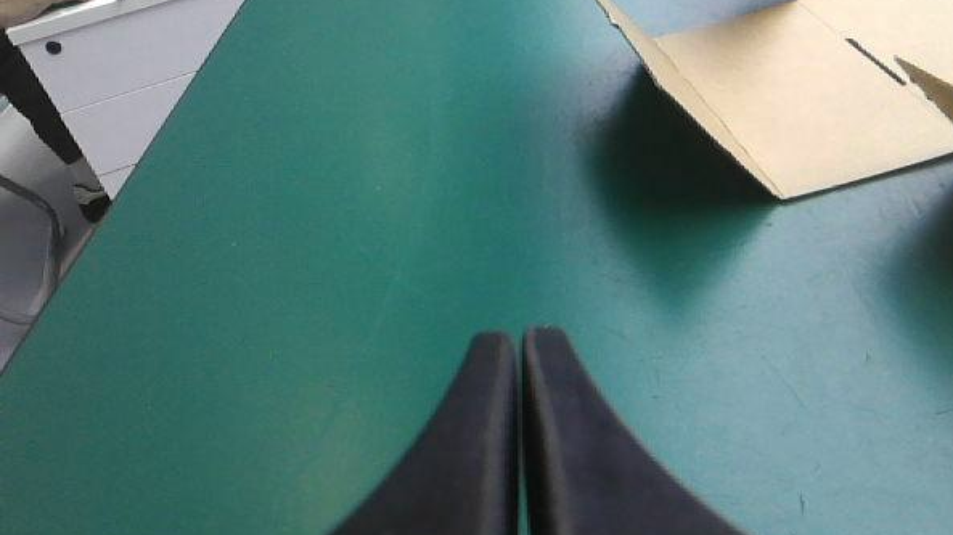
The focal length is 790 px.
<question>Is the pale sheen at 420,124 on the left or right of the gripper as seen in the photo?</question>
<answer>Relative to the end effector, the pale sheen at 420,124 falls on the left.</answer>
<question>Does the TCP fall short of the pale sheen at 420,124 after 20 inches along its heading? True or false?</question>
<answer>False</answer>
